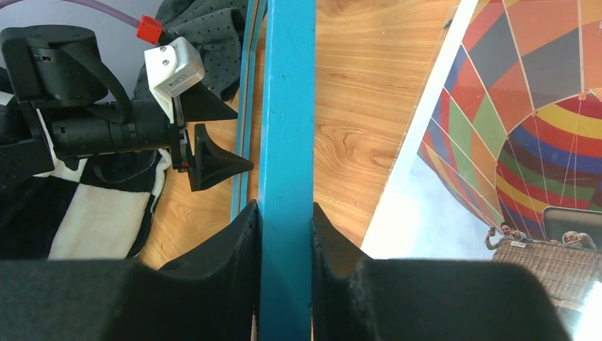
Is the spot at pixel (71, 222) nearer the camera than the spot at pixel (471, 35), or is it the reverse?
spot at pixel (471, 35)
what is distance of the spot at pixel (26, 196) to the camera
Report lengths in centimetres. Just the number.
43.1
the depth at the spot at pixel (523, 74)? Report lengths in centimetres. Just the number.
26.0
how far away is the spot at pixel (79, 144) from the camera in this shot
Report lengths in centimetres. Just the number.
30.5
For the log: distance between the spot at pixel (71, 222) and the spot at pixel (471, 35)? Report lengths in centimetres. Just the number.
60.0
Is the spot at pixel (243, 260) nearer to the camera than the spot at pixel (204, 207), or the other way round?
spot at pixel (243, 260)
